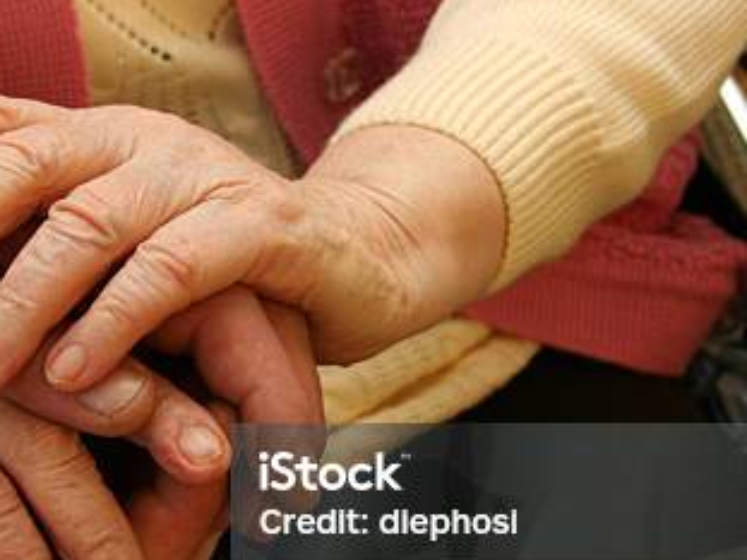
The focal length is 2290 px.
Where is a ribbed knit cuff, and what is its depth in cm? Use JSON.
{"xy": [510, 138], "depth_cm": 74.7}
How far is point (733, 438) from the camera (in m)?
0.863
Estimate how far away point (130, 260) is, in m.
0.656
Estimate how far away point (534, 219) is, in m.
0.764
